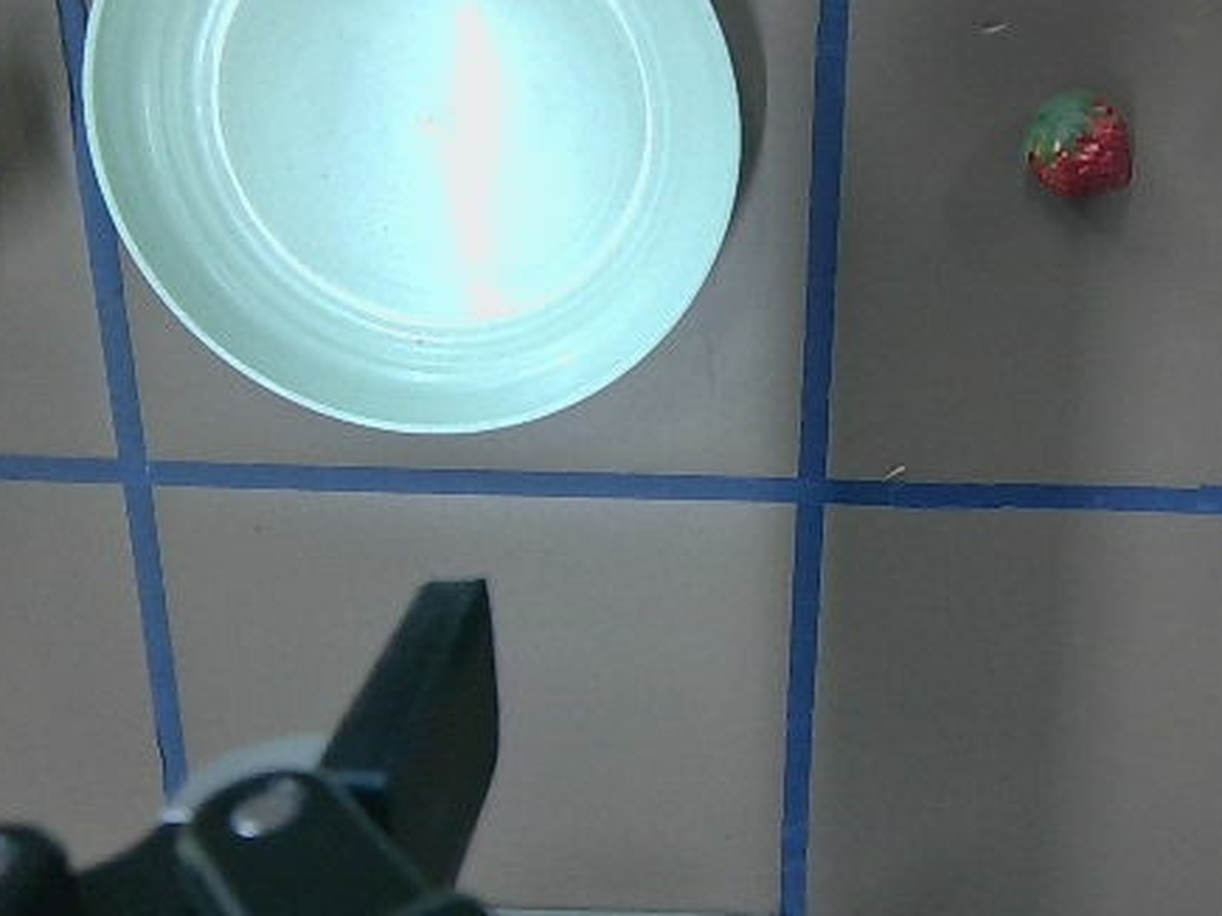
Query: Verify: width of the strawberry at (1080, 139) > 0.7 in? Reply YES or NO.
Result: YES.
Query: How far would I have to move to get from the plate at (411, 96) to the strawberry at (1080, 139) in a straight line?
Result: 8.2 in.
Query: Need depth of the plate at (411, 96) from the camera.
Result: 16.4 in.
